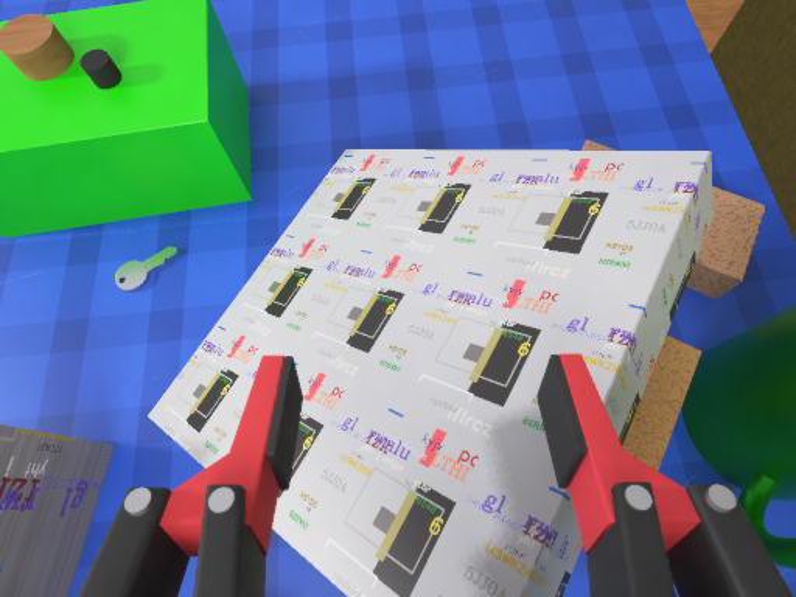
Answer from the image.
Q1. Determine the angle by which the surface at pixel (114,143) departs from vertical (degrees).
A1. 1 deg

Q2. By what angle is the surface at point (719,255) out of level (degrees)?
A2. 0 deg

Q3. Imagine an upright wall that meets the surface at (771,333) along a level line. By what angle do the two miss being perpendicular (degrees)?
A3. 89 deg

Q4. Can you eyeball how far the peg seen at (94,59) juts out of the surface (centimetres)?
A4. 1.2 cm

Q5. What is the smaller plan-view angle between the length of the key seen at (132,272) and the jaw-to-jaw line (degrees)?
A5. 35 deg

